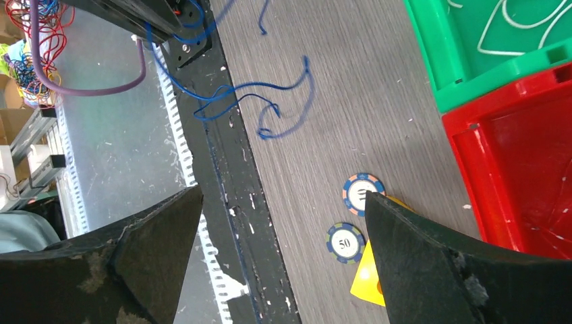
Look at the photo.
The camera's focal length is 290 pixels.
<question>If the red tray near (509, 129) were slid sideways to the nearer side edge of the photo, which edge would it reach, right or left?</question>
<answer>right</answer>
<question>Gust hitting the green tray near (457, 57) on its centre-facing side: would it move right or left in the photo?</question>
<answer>right</answer>
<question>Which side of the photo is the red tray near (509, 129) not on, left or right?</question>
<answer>left</answer>
